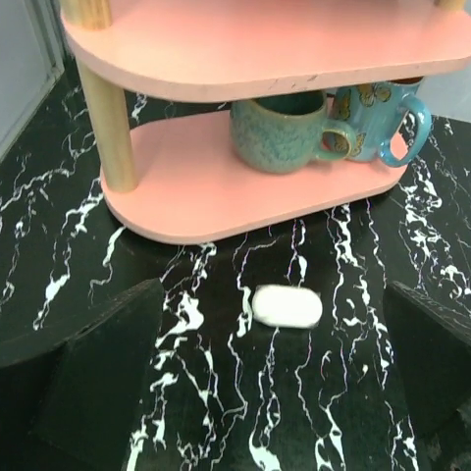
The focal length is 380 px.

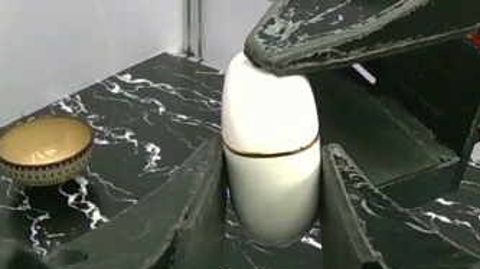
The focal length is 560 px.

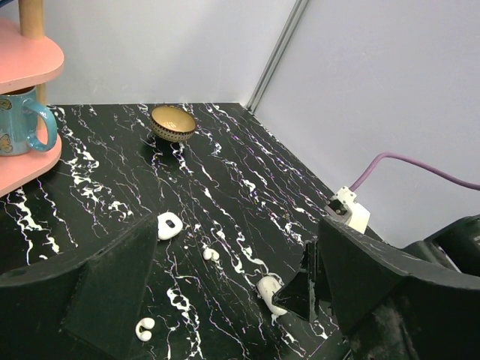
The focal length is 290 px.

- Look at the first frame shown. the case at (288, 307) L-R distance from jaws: 12 millimeters right
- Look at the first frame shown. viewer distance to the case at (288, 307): 363 millimeters
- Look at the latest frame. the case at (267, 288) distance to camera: 496 millimeters
